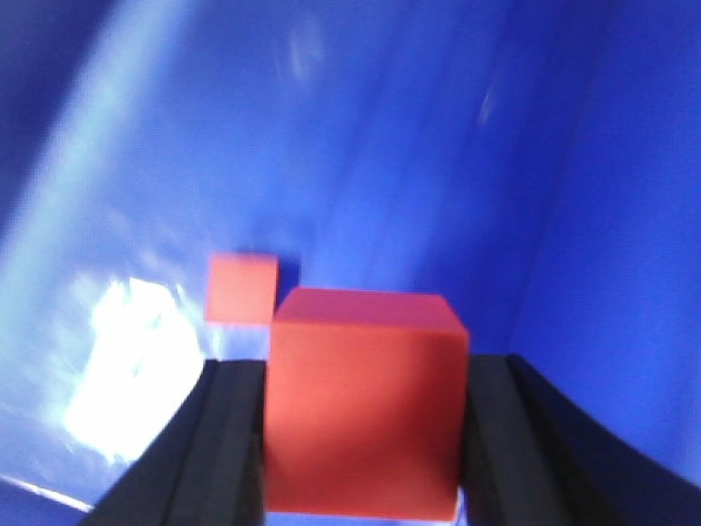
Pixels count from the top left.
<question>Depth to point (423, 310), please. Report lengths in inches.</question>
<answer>Roughly 4.5 inches.</answer>
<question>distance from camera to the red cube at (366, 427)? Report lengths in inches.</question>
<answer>Around 4.0 inches.</answer>
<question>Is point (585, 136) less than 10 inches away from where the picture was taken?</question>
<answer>No.</answer>
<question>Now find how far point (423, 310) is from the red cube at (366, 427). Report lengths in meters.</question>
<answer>Straight line: 0.026 meters.</answer>
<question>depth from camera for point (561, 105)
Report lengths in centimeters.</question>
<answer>It's about 35.7 centimeters away.</answer>
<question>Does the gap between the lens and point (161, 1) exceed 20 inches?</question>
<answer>No.</answer>
